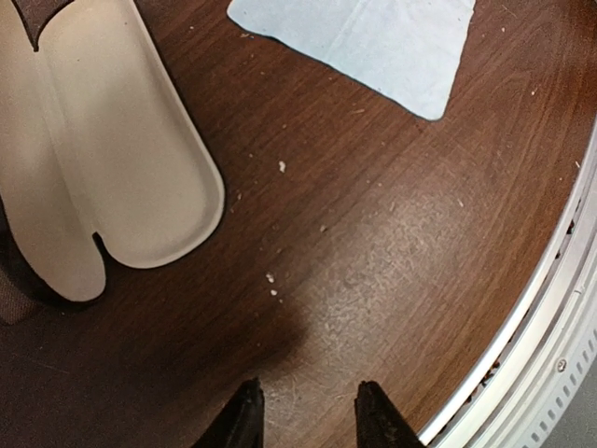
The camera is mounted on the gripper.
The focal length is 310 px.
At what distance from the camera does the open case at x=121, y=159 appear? 12.0 centimeters.
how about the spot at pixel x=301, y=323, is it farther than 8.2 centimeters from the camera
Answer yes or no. Yes.
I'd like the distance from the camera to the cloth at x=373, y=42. 15.3 centimeters.
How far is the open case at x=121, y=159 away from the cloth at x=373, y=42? 14.5 centimeters.
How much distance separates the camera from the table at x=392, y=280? 14.9 centimeters.
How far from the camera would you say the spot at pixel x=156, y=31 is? 13.2 centimeters.
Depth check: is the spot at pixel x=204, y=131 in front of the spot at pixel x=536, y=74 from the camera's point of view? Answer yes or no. Yes.
